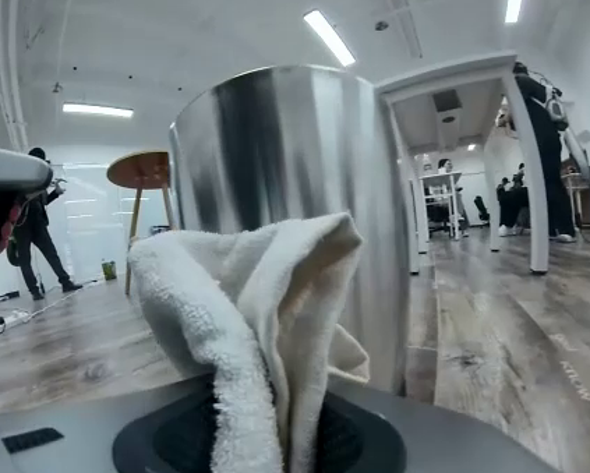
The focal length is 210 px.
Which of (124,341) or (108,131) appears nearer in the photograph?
(124,341)

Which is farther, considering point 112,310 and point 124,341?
point 112,310

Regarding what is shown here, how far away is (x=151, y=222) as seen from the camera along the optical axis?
413.2cm

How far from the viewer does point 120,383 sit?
20.8cm

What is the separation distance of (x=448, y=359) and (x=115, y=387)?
49.7 centimetres

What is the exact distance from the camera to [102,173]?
330.7cm

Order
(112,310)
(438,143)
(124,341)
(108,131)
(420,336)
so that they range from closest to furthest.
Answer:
(420,336) → (124,341) → (112,310) → (438,143) → (108,131)

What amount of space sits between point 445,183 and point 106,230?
5670mm

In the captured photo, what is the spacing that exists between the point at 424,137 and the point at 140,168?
1.626m

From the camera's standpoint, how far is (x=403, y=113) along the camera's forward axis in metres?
0.885

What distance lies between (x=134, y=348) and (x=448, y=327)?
24.85 inches

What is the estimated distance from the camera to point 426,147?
1.321 metres

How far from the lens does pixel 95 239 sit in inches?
122.29

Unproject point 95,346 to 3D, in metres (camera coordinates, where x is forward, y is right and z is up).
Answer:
(0.320, -0.467, -0.248)

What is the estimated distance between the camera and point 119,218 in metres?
3.559

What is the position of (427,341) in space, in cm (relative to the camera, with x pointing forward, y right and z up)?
(29.7, 22.2, -16.0)

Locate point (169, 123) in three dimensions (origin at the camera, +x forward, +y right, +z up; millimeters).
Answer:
(4306, -2857, 2817)

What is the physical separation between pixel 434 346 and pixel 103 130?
5675 mm

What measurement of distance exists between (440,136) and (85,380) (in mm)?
1684

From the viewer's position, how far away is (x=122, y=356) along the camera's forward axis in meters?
0.290

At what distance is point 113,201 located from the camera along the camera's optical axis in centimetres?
348.9

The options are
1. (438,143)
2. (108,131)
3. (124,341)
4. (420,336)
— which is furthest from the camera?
(108,131)
